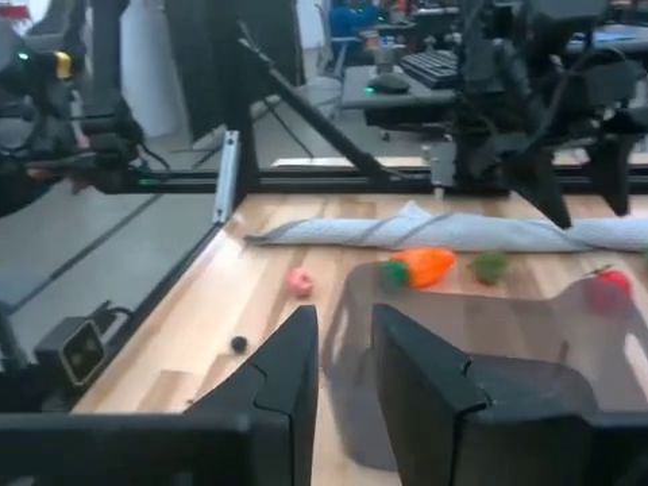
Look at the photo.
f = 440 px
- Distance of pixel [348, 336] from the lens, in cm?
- 33.6 centimeters
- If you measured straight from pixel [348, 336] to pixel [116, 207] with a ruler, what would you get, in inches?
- 119.6 inches
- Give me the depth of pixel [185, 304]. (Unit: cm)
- 46.6 centimeters
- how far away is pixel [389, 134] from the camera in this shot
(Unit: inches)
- 40.9 inches
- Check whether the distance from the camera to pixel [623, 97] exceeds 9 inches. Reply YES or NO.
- YES
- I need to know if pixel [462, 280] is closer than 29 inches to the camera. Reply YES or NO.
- YES
